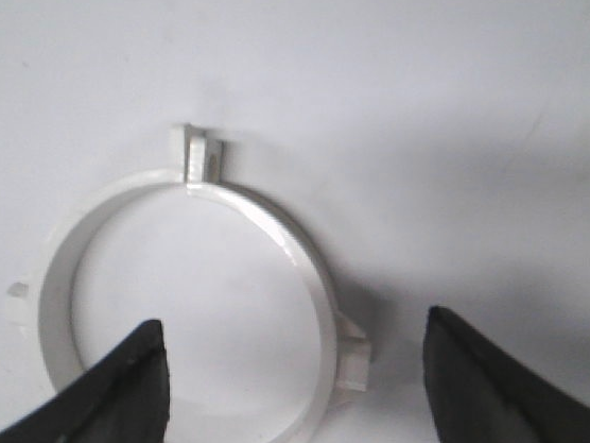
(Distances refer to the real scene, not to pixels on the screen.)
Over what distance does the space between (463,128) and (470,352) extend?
0.383 feet

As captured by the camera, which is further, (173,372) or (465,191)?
(173,372)

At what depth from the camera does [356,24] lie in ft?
0.631

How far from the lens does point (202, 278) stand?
8.25 inches

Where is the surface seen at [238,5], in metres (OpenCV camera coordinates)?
(-0.022, -0.082, 0.198)

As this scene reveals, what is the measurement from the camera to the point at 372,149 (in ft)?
0.641

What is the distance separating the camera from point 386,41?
19.1 cm

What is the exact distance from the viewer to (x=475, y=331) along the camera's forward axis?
10.2 cm

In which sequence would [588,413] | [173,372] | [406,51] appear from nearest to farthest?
1. [588,413]
2. [406,51]
3. [173,372]

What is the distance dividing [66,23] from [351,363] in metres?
0.173

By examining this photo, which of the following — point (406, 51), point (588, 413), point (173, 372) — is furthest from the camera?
point (173, 372)

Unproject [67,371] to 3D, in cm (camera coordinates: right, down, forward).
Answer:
(-9.1, 6.0, 21.1)

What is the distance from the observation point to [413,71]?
19.1cm

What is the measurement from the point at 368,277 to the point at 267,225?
0.145 ft

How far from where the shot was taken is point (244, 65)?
20.0cm

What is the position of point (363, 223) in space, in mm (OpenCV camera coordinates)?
(26, 1, 199)

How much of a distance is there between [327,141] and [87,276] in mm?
113

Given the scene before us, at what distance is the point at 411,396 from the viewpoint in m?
0.203

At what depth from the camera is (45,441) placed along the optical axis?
0.070 metres

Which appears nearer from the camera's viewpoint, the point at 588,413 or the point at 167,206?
the point at 588,413

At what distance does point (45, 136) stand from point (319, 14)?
122 mm

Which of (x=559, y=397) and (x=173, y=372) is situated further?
(x=173, y=372)

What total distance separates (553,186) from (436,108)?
4.9 cm
